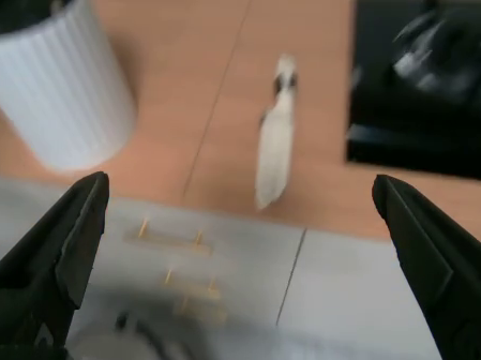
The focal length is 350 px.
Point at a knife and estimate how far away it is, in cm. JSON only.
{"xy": [275, 145], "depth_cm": 43.2}
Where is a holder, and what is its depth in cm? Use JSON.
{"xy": [43, 87], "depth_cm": 34.8}
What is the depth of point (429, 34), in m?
0.52
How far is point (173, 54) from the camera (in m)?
0.56
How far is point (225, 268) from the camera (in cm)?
59.8
